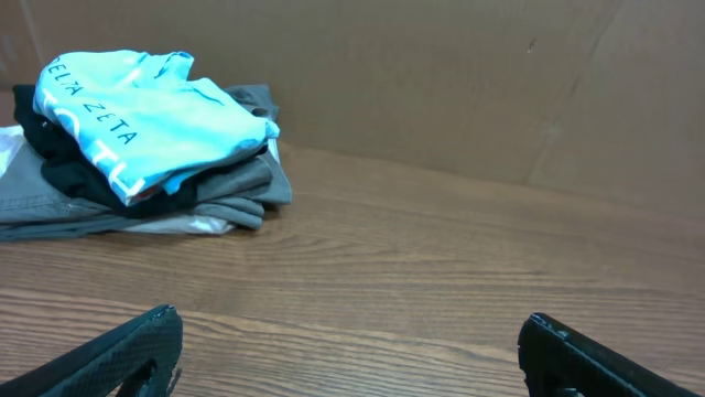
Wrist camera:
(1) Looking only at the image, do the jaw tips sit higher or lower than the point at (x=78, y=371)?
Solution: In the image, the jaw tips appear higher than the point at (x=78, y=371).
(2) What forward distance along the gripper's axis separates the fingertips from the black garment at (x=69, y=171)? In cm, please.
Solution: That'd be 21.9 cm.
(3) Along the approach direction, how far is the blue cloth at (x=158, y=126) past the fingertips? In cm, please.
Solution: 25.0 cm more.
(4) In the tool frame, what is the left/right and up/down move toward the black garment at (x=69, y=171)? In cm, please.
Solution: Move 25.0 cm left and 4.3 cm down.
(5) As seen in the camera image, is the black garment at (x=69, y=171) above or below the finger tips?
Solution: In the camera image, the black garment at (x=69, y=171) is above the finger tips.
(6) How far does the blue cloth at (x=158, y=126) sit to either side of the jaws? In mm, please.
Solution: Maybe 179 mm left.
